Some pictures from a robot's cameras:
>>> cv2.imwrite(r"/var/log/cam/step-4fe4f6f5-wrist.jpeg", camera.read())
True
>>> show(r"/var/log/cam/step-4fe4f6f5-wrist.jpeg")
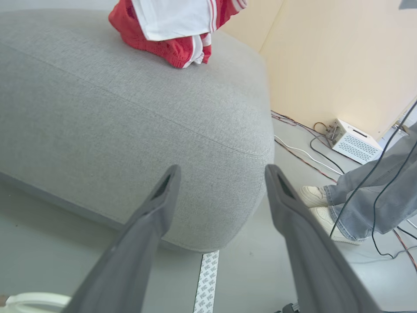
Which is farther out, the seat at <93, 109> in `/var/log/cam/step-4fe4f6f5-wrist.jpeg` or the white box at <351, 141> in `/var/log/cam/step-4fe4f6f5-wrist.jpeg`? The white box.
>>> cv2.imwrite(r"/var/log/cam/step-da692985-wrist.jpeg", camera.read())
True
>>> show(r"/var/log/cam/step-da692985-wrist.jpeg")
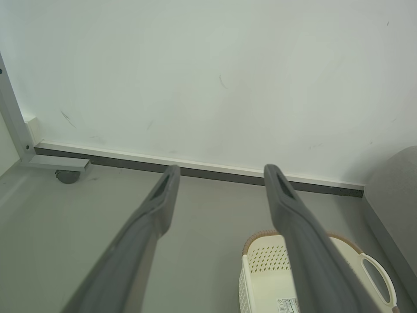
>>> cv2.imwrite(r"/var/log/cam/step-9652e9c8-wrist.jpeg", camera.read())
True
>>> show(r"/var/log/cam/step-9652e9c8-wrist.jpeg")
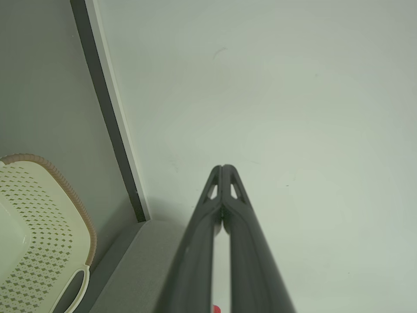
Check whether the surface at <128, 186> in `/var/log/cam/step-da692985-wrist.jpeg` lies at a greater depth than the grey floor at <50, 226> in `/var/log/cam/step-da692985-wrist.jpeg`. Yes.
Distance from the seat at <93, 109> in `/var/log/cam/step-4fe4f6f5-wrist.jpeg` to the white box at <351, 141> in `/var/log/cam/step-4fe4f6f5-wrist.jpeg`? 61.6 in.
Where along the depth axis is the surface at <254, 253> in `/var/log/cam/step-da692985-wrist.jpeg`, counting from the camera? 20.0 in.
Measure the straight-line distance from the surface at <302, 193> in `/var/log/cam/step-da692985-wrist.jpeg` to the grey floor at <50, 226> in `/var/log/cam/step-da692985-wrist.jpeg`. 34.5 in.
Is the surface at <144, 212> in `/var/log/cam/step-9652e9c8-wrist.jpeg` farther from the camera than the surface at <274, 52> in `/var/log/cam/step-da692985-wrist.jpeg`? Yes.
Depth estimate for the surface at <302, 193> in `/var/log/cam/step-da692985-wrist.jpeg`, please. 33.3 in.
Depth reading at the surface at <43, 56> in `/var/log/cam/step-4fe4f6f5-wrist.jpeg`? 12.5 in.
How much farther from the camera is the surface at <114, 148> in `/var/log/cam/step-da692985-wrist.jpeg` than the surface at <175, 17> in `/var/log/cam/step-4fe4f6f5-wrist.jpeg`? 16.9 in.
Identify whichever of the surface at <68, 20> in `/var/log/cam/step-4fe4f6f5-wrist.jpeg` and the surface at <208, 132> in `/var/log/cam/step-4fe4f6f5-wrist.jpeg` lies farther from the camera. The surface at <68, 20> in `/var/log/cam/step-4fe4f6f5-wrist.jpeg`.
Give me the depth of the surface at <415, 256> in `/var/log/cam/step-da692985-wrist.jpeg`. 19.4 in.
